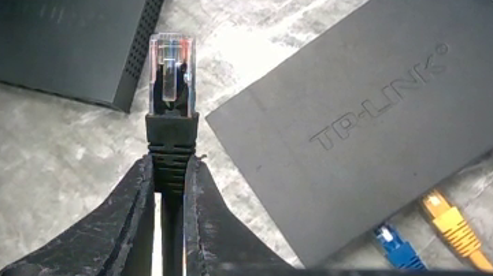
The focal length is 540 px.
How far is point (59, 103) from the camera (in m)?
0.364
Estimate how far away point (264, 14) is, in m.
0.337
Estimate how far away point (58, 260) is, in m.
0.080
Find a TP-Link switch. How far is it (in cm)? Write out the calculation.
Location: (397, 120)
Edge pixels: (337, 23), (444, 179)
Apparent size = √((444 - 337)² + (179 - 23)²) = 189 px
Real size ≈ 9.7 cm
Depth = focal length · real size / apparent size = 540 · 9.7 / 189 = 27.7 cm
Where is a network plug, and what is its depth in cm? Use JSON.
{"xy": [169, 88], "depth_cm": 13.9}
